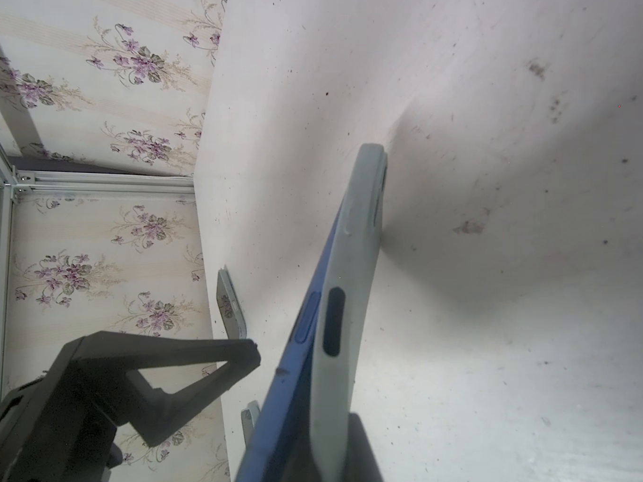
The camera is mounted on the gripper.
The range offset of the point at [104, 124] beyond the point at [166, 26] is 16.8 centimetres.
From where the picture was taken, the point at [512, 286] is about 13.1 centimetres away.
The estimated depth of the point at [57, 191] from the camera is 76.3 centimetres.
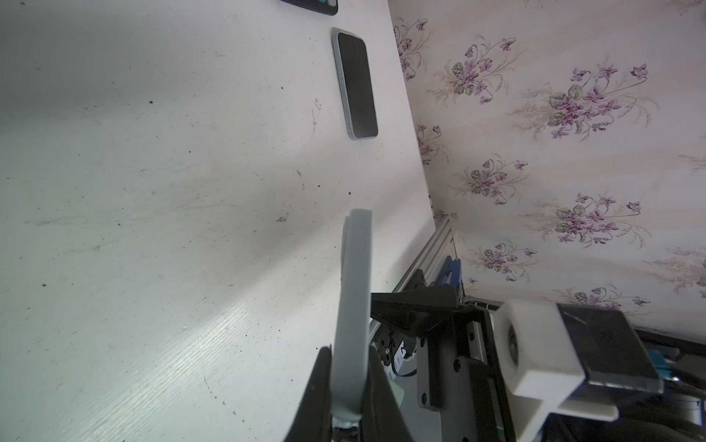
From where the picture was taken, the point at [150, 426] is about 21.0 centimetres away.
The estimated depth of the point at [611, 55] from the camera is 41.8 centimetres.
